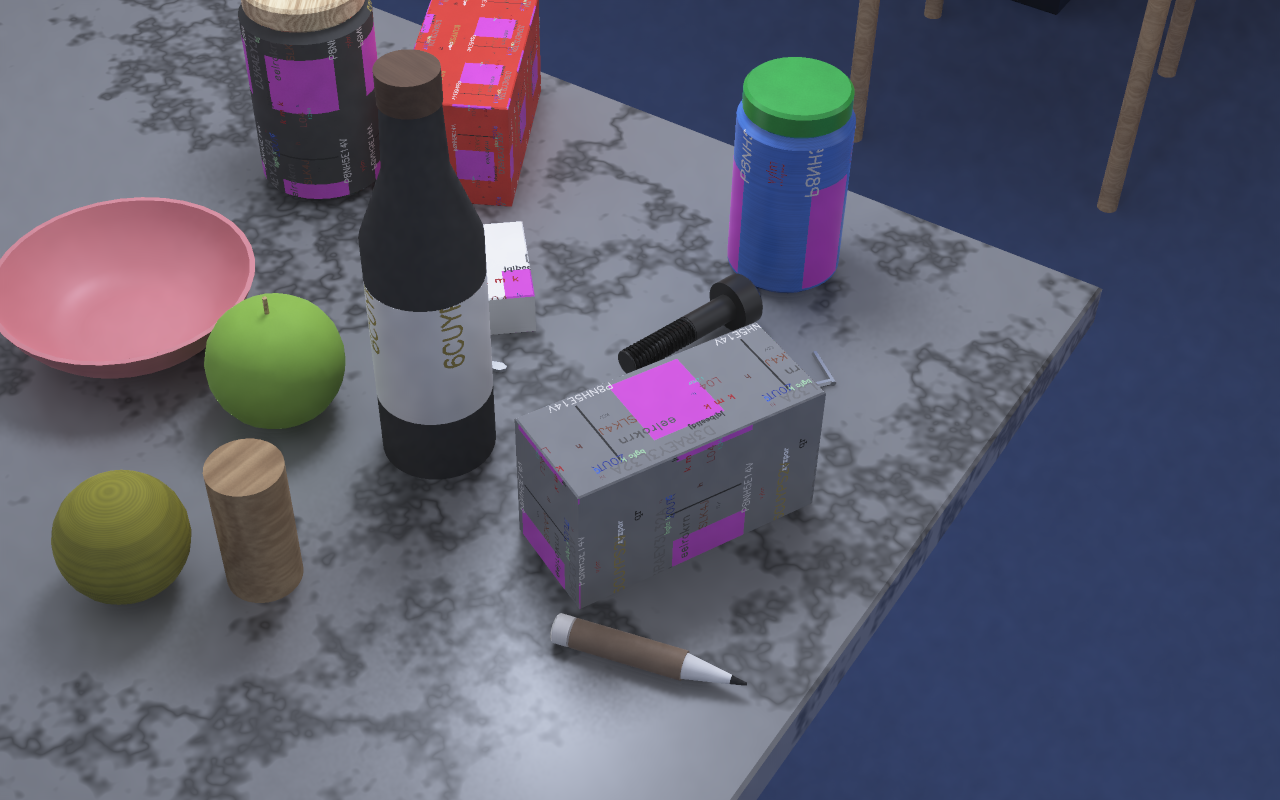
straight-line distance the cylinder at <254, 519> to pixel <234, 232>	24.4 cm
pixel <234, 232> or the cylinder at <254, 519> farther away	Pixel <234, 232>
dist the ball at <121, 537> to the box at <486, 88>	37.4 cm
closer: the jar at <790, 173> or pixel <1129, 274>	The jar at <790, 173>
